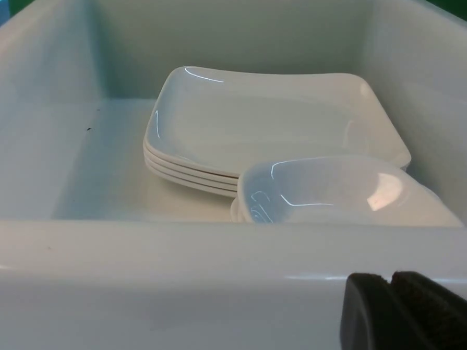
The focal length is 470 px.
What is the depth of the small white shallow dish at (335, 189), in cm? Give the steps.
Actual size ≈ 12.2 cm
Opposite edges: (238, 187), (430, 192)
Size in pixels = √((430 − 238)² + (192 − 187)²) = 192 px
Distance from the camera = focal length × actual size ÷ size in pixels = 470 × 12.2 ÷ 192 = 29.9 cm
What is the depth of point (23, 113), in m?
0.361
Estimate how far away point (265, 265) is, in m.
0.149
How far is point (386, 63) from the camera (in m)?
0.534
